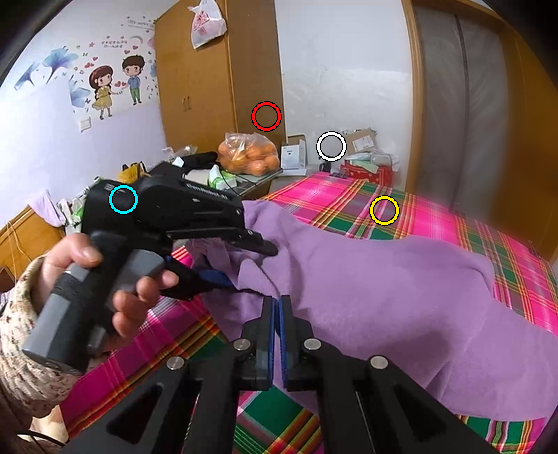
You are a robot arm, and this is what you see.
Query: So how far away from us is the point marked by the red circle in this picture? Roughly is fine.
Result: Roughly 125 cm from the viewpoint.
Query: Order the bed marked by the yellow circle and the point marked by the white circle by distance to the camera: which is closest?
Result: The closer one is the bed marked by the yellow circle.
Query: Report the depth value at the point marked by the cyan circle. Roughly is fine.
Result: Its depth is about 11 cm.
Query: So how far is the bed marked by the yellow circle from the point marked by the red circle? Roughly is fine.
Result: Looks like 121 cm.
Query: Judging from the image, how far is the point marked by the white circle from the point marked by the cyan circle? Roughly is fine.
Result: It's about 152 cm.
